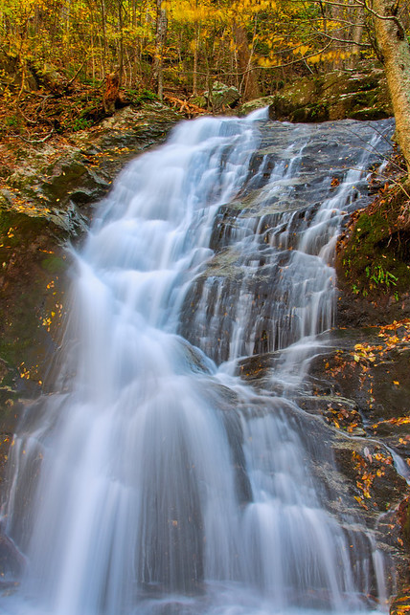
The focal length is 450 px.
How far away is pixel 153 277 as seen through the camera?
8010mm

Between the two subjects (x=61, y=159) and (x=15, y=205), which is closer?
(x=15, y=205)

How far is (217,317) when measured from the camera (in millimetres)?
7016

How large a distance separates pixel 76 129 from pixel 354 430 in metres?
10.0

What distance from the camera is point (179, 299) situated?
295 inches

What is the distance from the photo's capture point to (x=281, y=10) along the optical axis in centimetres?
1668

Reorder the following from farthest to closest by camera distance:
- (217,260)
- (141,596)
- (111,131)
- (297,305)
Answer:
(111,131), (217,260), (297,305), (141,596)

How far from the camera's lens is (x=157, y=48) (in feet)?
45.9

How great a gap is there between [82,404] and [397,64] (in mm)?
4693

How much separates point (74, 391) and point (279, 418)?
2580 mm

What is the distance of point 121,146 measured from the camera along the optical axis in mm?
11000

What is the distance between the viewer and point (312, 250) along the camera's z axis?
7.43m

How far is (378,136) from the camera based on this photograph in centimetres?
1013

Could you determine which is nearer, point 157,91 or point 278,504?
point 278,504

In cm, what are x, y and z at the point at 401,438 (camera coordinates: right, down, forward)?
(212, 141, 466)

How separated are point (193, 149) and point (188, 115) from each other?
3.58 metres

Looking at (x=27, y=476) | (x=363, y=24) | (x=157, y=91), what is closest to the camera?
(x=363, y=24)

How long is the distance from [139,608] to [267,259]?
17.5 feet

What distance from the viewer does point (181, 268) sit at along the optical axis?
8211 millimetres

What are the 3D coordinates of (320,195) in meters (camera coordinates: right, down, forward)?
(2.24, -2.16, 8.59)

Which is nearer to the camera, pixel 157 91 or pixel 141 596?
pixel 141 596

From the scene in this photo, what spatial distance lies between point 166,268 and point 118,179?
9.35 ft

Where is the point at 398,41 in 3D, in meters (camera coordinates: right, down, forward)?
(1.43, -1.96, 3.29)
